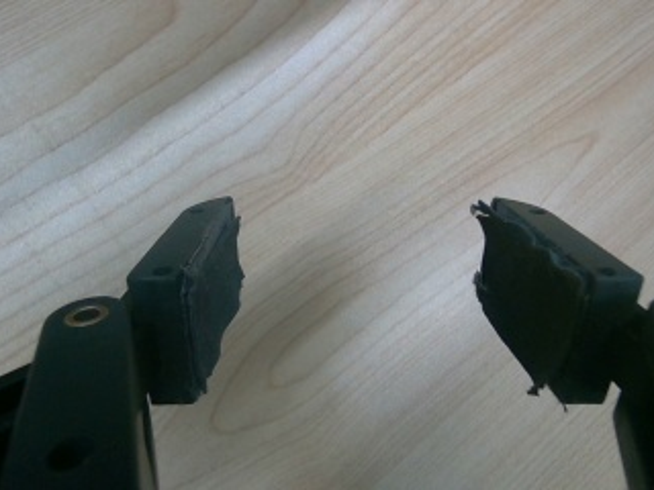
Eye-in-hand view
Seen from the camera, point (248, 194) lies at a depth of 14.7 cm.
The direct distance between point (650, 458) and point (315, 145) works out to 12.2 cm.
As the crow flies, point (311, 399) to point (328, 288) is 3.6 cm.
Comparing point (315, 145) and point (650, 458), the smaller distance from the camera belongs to point (650, 458).
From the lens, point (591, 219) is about 16.8 cm away.
